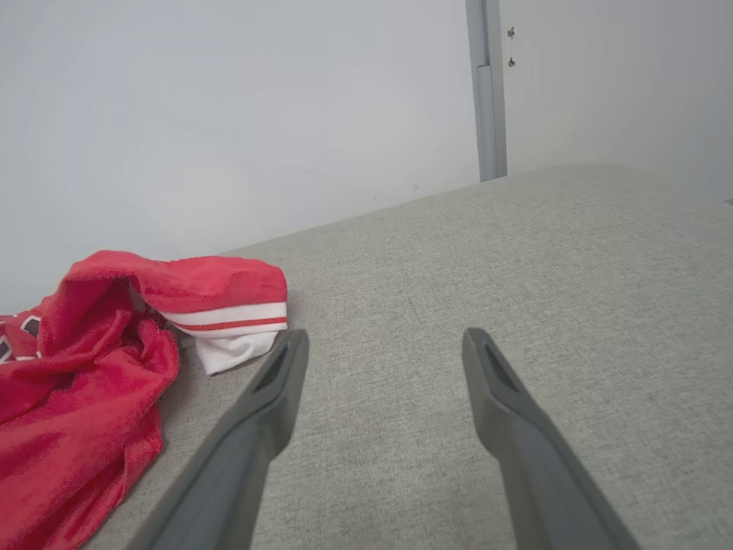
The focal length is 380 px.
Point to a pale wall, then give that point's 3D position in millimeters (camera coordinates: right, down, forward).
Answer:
(156, 114), at (-261, -200, 468)

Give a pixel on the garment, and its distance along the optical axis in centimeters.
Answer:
(41, 396), 17.6 centimeters

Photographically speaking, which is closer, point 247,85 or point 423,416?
point 423,416

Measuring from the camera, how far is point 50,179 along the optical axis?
48.5 centimetres

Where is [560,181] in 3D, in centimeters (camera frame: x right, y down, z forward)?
(18.8, -9.1, 35.9)

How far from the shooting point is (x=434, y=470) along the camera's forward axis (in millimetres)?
159

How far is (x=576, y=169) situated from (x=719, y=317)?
231 millimetres

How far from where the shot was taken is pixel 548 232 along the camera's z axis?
28.3cm

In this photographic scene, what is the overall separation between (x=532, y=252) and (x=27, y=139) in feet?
1.947

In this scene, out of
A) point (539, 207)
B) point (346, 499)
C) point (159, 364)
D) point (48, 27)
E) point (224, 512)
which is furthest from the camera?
point (48, 27)

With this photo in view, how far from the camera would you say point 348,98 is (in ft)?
1.615

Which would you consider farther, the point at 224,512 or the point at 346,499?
the point at 346,499

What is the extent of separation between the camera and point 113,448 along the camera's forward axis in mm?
168

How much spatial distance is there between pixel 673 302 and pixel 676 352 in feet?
0.127

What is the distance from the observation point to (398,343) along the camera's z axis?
21.9 centimetres

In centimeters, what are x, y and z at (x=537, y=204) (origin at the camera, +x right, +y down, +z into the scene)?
(15.1, -6.2, 32.6)

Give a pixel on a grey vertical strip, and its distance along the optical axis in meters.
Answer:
(488, 92), 0.549 meters

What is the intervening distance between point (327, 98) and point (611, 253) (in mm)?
388

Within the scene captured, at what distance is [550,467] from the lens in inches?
2.58

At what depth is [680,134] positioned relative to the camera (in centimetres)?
63.3
